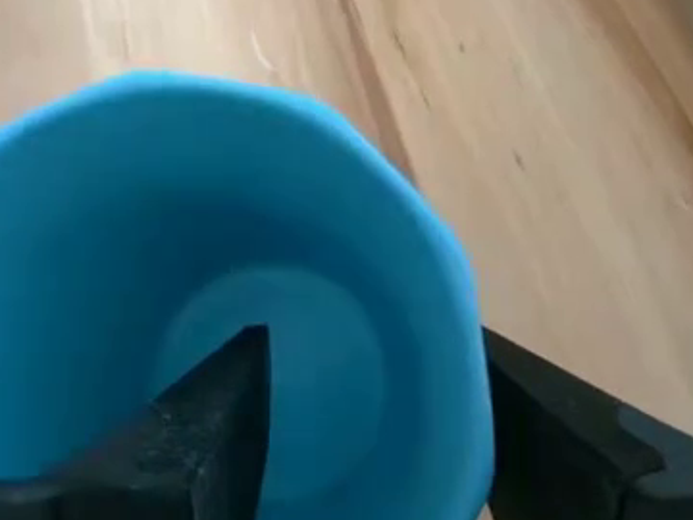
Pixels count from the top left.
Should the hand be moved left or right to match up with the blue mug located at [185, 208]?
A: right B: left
B
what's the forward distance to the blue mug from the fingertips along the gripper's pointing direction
0.6 inches
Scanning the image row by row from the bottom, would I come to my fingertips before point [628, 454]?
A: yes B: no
B
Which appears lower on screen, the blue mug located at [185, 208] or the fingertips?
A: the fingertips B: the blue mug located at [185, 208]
A
